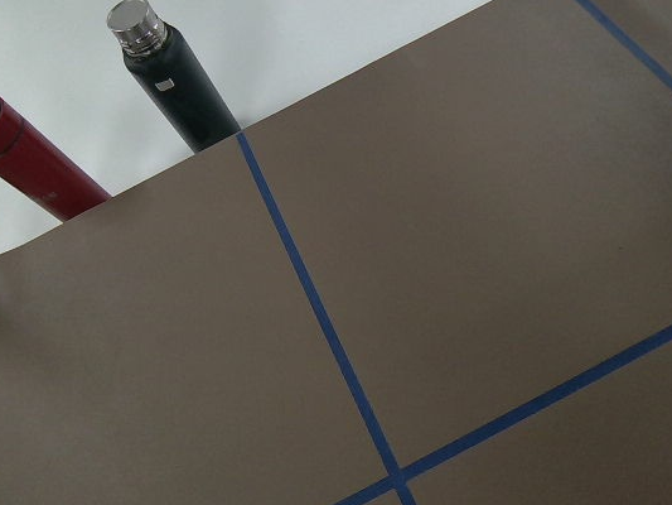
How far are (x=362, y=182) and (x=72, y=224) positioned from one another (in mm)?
328

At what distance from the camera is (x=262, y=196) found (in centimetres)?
61.3

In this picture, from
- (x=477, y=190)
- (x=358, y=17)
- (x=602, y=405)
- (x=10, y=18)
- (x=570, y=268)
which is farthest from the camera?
(x=10, y=18)

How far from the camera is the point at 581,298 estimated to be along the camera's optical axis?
1.614ft

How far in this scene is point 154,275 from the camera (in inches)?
23.70

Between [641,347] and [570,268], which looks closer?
[641,347]

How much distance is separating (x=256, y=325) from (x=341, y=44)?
0.459 meters

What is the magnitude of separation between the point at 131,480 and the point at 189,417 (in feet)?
0.231

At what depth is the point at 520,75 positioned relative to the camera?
1.975 ft

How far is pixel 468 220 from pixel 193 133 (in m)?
0.363

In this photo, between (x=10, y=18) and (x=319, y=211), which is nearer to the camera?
(x=319, y=211)

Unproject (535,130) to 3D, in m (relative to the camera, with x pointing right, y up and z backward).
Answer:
(0.196, 0.120, -0.570)

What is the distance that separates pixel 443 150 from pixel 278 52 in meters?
0.375

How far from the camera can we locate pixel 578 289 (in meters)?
0.496

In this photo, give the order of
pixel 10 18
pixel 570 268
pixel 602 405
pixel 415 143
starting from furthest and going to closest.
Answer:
pixel 10 18 → pixel 415 143 → pixel 570 268 → pixel 602 405

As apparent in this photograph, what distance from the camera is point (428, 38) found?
651 millimetres

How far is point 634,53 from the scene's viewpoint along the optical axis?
58.0cm

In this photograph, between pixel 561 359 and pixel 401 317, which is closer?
pixel 561 359

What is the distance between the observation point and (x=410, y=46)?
0.653m

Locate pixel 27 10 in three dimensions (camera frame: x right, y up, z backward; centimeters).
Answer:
(-55.0, 43.0, -103.9)

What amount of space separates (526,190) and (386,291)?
16.3 cm

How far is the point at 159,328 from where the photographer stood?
574 millimetres

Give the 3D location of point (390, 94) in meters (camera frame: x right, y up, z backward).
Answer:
(0.059, 0.172, -0.630)
